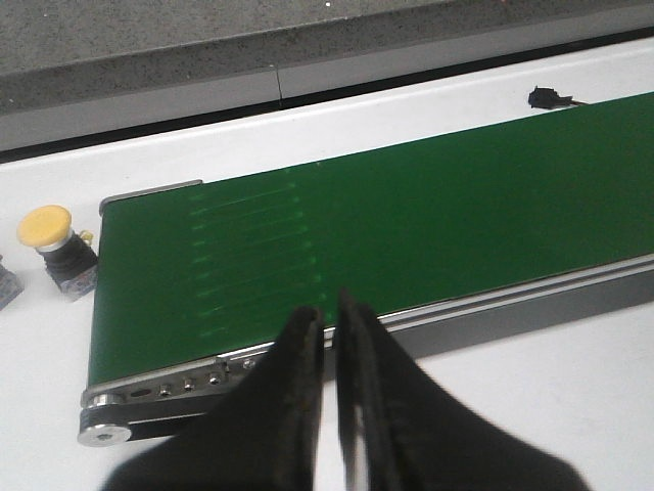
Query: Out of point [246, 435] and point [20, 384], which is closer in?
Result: I'd say point [246, 435].
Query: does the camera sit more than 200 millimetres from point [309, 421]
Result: No
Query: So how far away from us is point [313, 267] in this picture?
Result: 336 millimetres or so.
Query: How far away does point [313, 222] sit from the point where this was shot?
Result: Point [313, 222] sits about 362 millimetres away.
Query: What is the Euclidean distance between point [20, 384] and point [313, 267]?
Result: approx 231 millimetres
